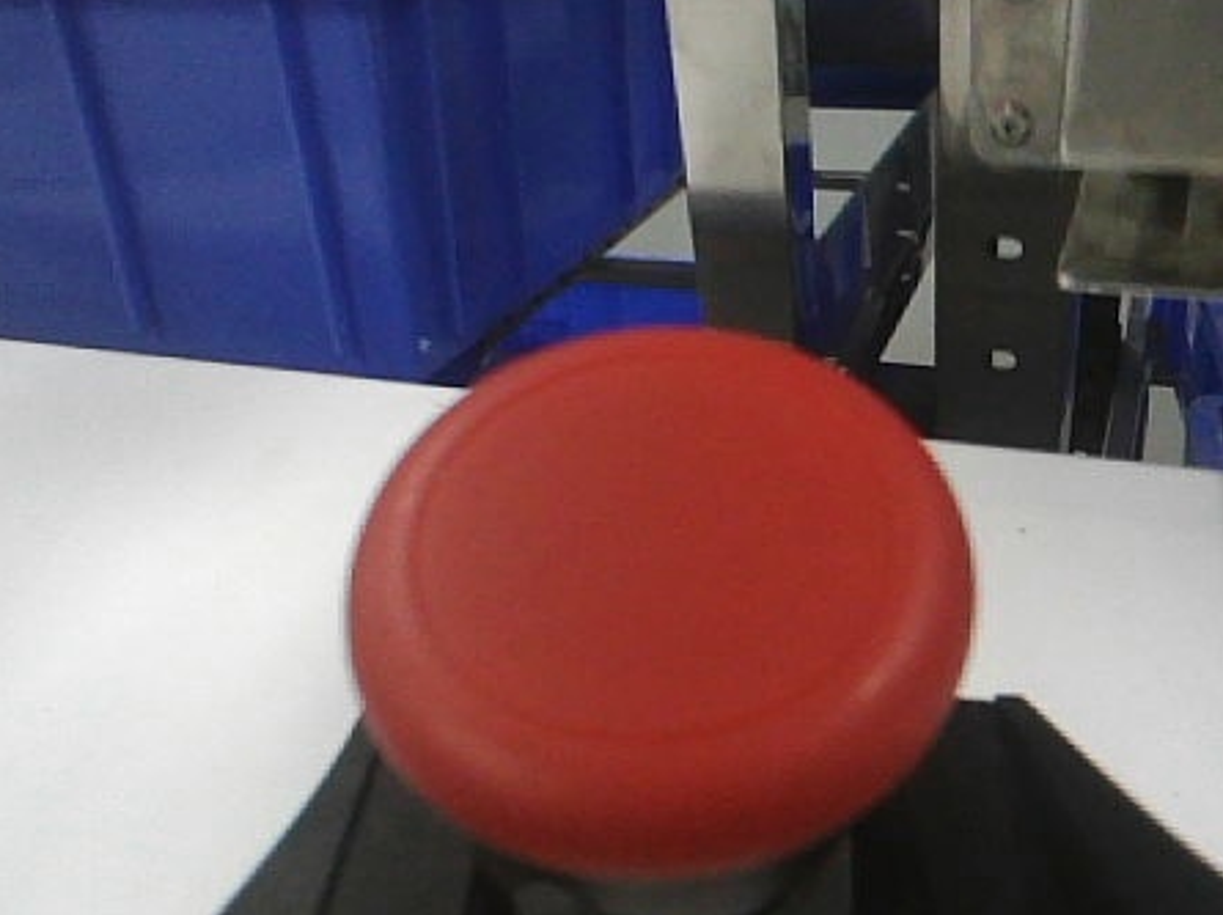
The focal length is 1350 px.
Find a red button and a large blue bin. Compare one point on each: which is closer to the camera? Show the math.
Red button: at (660, 578), depth ≈ 7.7 cm
Large blue bin: at (289, 122), depth ≈ 50.3 cm
Depths: 7.7 < 50.3
Closer to the camera: red button
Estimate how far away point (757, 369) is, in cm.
8.7
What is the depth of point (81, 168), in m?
0.550
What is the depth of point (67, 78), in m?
0.526
